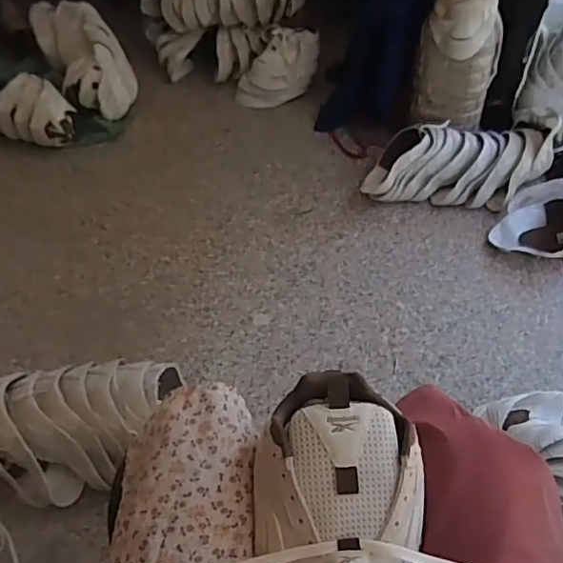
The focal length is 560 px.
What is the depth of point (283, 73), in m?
1.50
